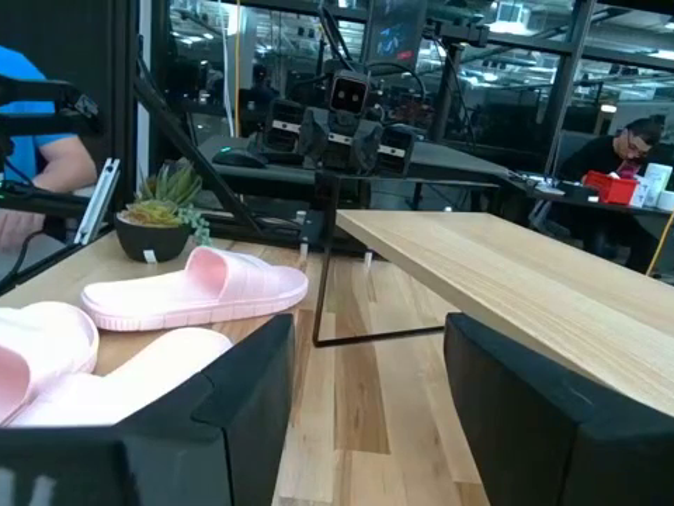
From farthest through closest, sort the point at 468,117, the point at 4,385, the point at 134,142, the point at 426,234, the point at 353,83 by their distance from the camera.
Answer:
the point at 468,117
the point at 134,142
the point at 353,83
the point at 426,234
the point at 4,385

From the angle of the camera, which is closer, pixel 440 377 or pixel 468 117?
pixel 440 377

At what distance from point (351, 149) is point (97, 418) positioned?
1.239ft

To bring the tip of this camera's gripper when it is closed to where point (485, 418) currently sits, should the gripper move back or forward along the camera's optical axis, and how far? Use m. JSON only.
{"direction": "back", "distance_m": 0.024}

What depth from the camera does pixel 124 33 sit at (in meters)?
0.666

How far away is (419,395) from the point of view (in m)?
0.424

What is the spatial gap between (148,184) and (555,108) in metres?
3.841

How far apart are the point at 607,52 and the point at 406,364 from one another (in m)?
4.119

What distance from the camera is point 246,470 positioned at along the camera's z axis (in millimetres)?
67

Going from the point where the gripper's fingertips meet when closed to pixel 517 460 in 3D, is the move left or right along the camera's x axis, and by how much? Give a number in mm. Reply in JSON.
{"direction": "right", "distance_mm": 20}

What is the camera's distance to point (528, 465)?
0.232 ft

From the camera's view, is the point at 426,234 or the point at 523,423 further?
the point at 426,234

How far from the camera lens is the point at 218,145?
3.845 ft

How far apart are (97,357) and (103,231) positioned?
36.6 centimetres

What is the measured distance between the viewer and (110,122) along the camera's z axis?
2.331 ft

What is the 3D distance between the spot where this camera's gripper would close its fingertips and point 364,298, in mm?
509

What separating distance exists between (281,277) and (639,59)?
13.824 feet

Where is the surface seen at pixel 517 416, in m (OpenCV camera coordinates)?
(0.029, 0.026, 0.073)

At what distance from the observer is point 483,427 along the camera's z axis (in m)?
0.085

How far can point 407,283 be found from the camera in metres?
0.698

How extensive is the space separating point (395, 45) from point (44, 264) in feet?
3.303

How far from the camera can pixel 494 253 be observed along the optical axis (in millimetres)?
374

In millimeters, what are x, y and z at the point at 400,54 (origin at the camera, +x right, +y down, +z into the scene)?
(165, -514, 1181)

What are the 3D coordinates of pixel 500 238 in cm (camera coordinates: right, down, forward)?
(15.1, -1.4, 42.2)

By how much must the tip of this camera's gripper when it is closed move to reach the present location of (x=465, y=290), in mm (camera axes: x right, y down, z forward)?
(70, 4, 175)

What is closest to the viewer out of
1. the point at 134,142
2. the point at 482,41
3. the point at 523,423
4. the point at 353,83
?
the point at 523,423

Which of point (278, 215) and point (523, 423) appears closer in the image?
point (523, 423)
